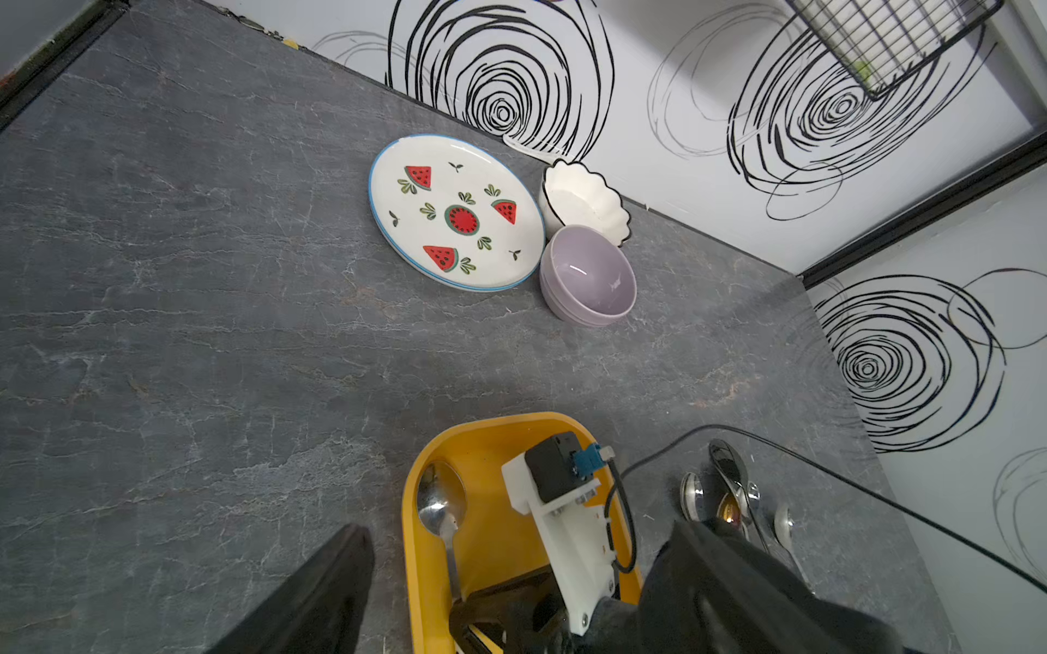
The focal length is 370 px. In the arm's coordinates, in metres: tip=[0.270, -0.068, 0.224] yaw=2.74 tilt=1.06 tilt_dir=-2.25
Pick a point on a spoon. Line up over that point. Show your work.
Spoon: pixel (441, 491)
Where the gripper would land: (404, 550)
Gap right in the image ≈ 0.034 m
Gap up in the image ≈ 0.040 m
Image right, in the arm's axes = (cos(yaw), sin(yaw)) = (cos(2.74), sin(2.74)) = (-0.920, 0.391)
Image up, in the arm's axes = (-sin(yaw), cos(yaw)) = (-0.391, -0.920)
Move = gap right × image right + gap up × image up = 0.034 × (-0.920, 0.391) + 0.040 × (-0.391, -0.920) = (-0.047, -0.024) m
Target = tip + move = (0.270, -0.068) + (-0.047, -0.024) = (0.223, -0.092) m
Distance to move = √((-0.047)² + (-0.024)²) = 0.053 m
Lined up to begin with (within 0.02 m)? 0.053 ≥ 0.02, so no
